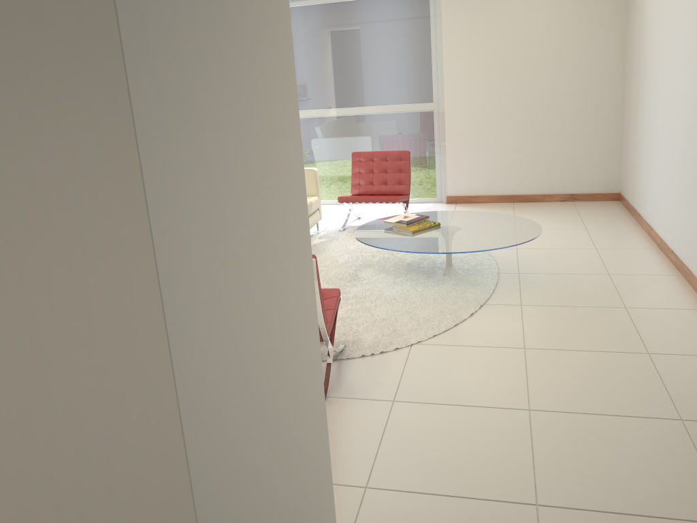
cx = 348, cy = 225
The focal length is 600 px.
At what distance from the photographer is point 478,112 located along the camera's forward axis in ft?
24.1

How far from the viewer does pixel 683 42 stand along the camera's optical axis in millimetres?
4662

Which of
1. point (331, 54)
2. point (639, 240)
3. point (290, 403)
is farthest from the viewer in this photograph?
point (331, 54)

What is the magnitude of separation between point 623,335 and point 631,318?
0.96 feet

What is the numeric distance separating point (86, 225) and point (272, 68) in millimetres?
693

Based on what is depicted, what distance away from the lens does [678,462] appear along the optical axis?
2591 millimetres

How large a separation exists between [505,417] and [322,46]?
5784mm

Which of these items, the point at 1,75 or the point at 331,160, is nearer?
the point at 1,75

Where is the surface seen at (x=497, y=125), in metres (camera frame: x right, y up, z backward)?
(1.81, 1.22, -7.35)

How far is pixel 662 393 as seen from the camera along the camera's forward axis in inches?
123

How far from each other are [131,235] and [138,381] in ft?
0.90

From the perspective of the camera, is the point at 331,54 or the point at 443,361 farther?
the point at 331,54

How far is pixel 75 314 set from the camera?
108cm

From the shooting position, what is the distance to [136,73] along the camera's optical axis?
3.16ft

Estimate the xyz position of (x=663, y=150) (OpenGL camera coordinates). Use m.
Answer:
(2.75, 0.65, -5.26)

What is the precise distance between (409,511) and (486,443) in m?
0.57

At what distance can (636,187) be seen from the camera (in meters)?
6.37

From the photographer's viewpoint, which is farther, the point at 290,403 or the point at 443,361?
the point at 443,361

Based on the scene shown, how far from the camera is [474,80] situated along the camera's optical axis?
728cm

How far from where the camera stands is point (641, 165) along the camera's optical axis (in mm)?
6116

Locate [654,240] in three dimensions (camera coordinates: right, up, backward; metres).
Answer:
(2.83, -0.13, -5.57)

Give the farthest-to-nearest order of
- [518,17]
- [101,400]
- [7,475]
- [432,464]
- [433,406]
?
1. [518,17]
2. [433,406]
3. [432,464]
4. [7,475]
5. [101,400]

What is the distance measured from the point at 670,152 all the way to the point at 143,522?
5100 millimetres
